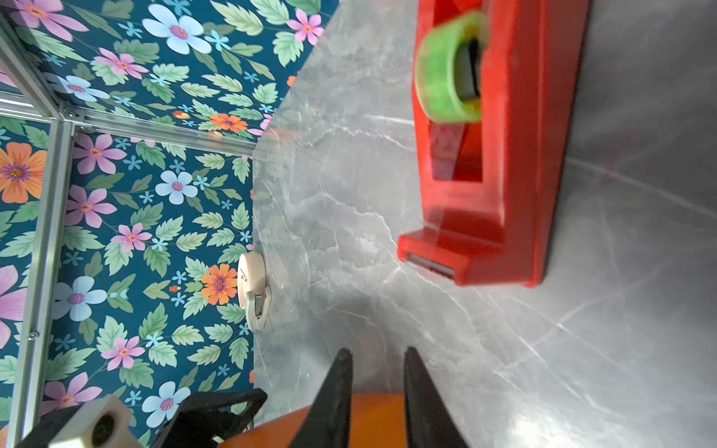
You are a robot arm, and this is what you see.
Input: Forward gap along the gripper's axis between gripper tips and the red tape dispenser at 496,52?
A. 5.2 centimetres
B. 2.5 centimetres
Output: A
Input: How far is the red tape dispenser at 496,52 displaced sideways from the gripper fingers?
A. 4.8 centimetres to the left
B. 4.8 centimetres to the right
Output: B
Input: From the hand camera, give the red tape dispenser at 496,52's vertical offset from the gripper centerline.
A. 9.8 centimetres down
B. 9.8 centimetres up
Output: B
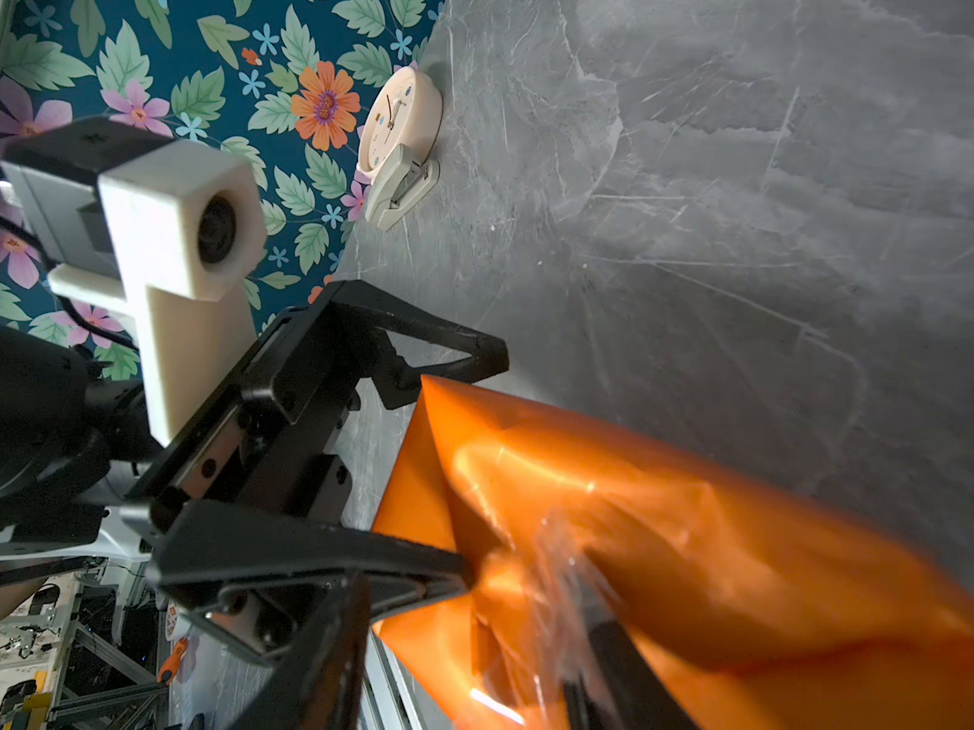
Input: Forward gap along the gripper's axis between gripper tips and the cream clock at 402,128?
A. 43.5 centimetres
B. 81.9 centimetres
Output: A
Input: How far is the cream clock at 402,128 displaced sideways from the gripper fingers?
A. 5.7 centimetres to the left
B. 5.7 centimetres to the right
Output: A
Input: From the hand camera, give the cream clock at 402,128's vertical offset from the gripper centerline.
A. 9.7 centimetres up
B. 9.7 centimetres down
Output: A
